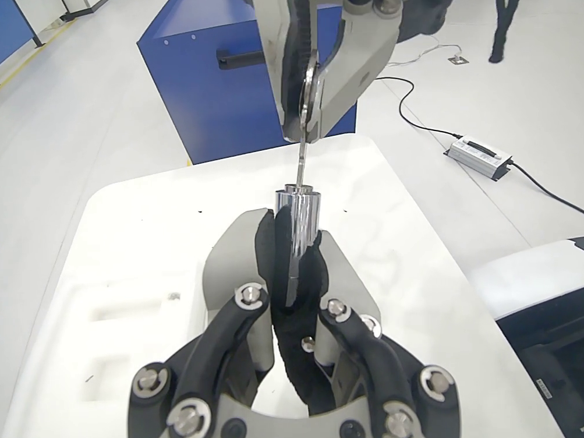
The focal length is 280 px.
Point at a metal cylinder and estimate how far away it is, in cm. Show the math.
Position in the image: (304, 202)
Edges: (291, 305), (298, 188)
Size in pixels = sqrt((298 - 291)**2 + (305 - 188)**2) = 117 px
True size ~ 4.9 cm
Depth = focal length * true size / size in pixels = 280 * 4.9 / 117 = 11.7 cm
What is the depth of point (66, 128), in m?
2.038
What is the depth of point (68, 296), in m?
0.389
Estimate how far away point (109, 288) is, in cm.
38.7
